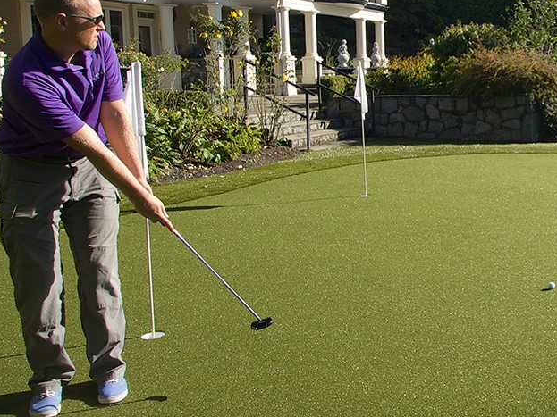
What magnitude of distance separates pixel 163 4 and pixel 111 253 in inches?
736

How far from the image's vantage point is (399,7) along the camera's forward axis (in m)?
36.4

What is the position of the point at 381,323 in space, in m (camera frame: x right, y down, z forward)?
(0.53, 0.60, 4.40)

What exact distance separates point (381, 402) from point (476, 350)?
745mm

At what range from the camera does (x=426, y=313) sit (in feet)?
14.9

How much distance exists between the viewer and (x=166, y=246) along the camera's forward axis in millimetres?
6677

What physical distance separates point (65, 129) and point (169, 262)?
2976 millimetres

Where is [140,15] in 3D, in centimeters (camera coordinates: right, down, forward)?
(-376, -527, 2302)

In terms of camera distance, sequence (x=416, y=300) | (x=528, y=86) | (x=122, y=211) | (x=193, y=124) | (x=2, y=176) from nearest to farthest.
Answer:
(x=2, y=176) < (x=416, y=300) < (x=122, y=211) < (x=193, y=124) < (x=528, y=86)

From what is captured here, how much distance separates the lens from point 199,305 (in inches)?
192

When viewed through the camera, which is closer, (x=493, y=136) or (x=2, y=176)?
(x=2, y=176)

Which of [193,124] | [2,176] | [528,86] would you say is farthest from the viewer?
[528,86]

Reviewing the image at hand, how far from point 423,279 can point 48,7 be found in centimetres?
296

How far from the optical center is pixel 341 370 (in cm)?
379

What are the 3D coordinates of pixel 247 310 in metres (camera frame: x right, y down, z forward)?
(-0.18, 0.57, 4.74)

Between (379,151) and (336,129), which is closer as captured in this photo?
(379,151)

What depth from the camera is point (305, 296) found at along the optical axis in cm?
505

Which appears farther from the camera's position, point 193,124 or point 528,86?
point 528,86

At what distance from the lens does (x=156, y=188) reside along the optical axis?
408 inches

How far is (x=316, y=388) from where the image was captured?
11.8 feet

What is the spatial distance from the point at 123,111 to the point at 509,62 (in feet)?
41.9

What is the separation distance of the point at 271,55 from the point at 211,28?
3.79 feet

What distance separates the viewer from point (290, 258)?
6076 millimetres
